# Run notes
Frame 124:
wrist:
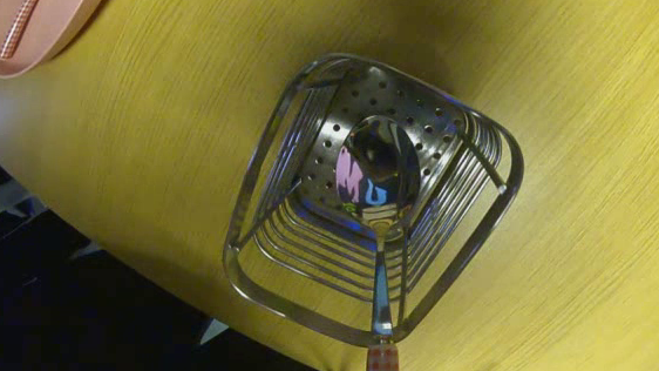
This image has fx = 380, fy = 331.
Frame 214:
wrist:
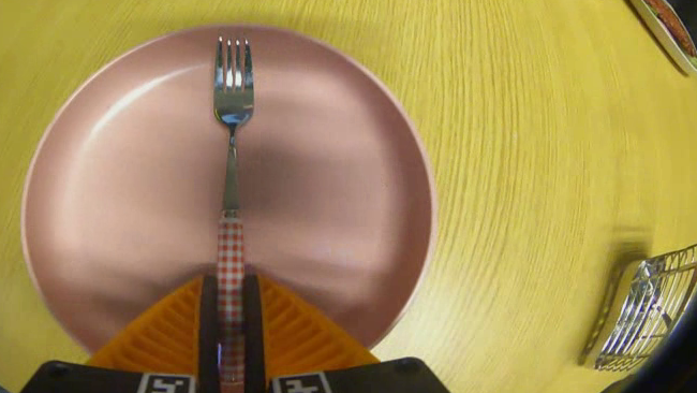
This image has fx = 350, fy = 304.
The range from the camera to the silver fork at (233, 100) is 16.9 cm.
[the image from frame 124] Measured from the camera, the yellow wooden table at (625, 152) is 17.6 cm away.
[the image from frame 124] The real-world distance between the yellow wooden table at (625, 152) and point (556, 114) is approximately 5.3 cm.
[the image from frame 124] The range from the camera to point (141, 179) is 24.4 cm.
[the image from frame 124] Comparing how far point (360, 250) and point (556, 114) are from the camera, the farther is point (360, 250).
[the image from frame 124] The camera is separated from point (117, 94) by 22.8 cm.
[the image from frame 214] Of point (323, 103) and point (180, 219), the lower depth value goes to point (180, 219).
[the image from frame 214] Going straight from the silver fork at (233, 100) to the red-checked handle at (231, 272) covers 10.0 cm.
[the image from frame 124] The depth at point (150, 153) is 23.6 cm.
